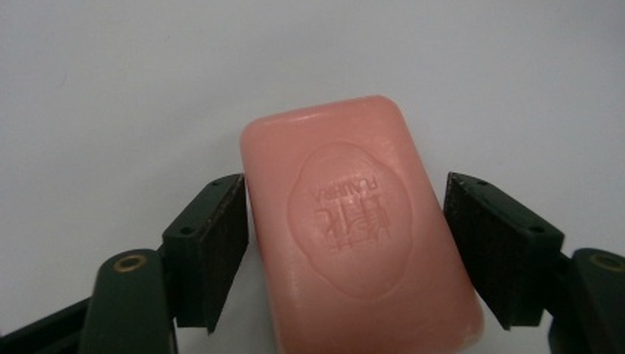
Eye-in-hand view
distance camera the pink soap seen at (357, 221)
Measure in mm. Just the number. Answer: 85
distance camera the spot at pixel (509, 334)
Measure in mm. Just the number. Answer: 98
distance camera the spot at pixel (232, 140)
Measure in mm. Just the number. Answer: 126
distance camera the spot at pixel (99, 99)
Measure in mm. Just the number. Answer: 133
